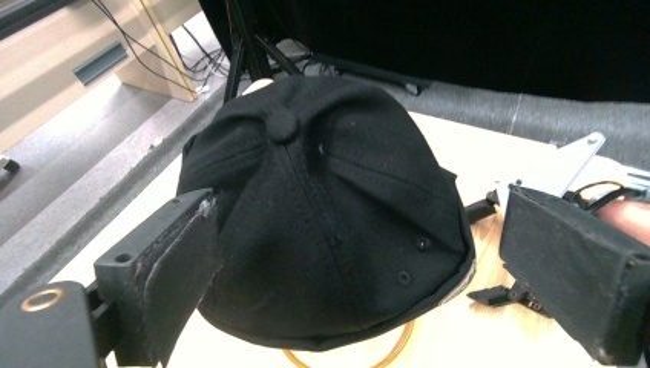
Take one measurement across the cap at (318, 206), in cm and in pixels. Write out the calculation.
Real span ≈ 15.1 cm
Edge pixels: (284, 79), (354, 341)
Span in pixels = √((354 − 284)² + (341 − 79)²) = 271 px
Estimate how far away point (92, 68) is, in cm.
123.5
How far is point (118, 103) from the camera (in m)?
1.739
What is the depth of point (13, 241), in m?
1.258
